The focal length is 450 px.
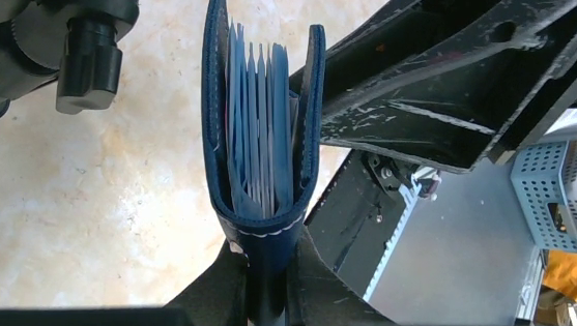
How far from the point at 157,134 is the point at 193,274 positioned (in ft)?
0.810

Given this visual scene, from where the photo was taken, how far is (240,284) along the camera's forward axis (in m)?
0.095

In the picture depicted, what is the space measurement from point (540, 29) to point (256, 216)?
0.439 feet

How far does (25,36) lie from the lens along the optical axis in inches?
4.21

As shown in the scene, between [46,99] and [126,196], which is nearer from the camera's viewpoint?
[46,99]

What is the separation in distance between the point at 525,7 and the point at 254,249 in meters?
0.128

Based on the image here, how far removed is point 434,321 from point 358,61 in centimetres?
50.5

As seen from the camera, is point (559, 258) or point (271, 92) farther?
point (559, 258)

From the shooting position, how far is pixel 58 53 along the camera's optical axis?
0.350 feet

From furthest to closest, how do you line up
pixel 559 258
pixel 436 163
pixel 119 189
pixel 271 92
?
pixel 559 258
pixel 119 189
pixel 436 163
pixel 271 92

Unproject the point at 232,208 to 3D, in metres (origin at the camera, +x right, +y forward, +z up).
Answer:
(-0.012, 0.097, -0.010)

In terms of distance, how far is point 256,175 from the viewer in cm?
10.0

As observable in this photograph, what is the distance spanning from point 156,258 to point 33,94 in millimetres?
136

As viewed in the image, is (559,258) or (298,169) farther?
(559,258)

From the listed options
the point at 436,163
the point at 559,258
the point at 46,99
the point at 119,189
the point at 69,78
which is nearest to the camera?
the point at 69,78

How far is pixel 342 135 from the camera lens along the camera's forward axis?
18.3 cm

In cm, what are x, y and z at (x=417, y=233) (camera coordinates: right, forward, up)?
(16.6, 58.0, -9.1)

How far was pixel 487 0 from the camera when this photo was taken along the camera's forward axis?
0.186m

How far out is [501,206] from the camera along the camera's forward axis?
79.0 cm

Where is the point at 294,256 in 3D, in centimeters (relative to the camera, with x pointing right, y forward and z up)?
(0.1, 10.9, -2.3)

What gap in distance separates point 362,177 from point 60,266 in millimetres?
326

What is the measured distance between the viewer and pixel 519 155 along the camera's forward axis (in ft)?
2.787

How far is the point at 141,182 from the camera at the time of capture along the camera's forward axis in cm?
31.5
